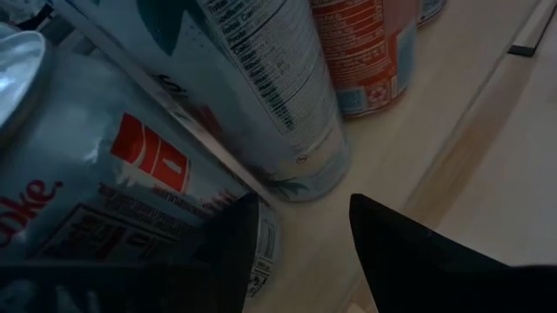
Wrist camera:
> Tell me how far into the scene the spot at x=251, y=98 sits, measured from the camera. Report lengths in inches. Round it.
3 in
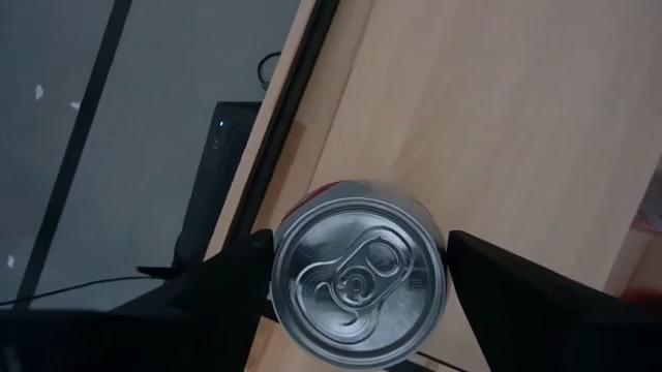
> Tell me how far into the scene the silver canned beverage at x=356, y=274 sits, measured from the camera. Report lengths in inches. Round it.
4 in
